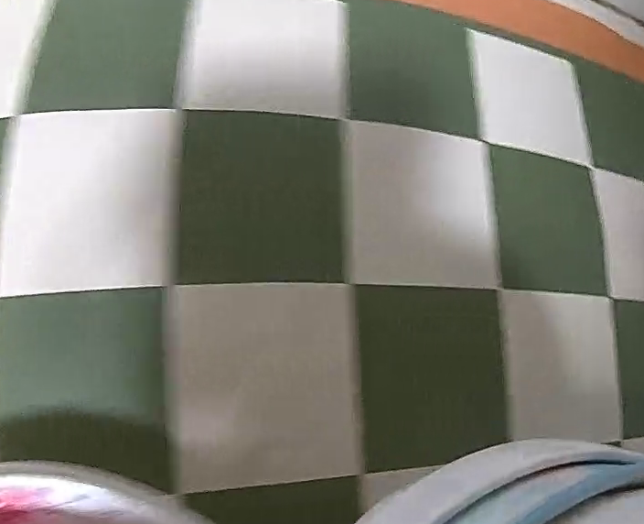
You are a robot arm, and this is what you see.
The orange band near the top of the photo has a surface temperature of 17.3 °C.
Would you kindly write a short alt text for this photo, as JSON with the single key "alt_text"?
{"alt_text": "Close view of a green and white checked surface with an orange band along the top and curved objects at the bottom corners"}

Estimate the distance from the camera to the checked counter near <266, 231>. No need to be exact.
23 centimetres

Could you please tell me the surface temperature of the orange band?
The orange band has a surface temperature of 17.3 °C.

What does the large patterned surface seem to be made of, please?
Smooth, slightly shiny plastic or vinyl

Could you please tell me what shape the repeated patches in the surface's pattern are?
The patches are roughly square.

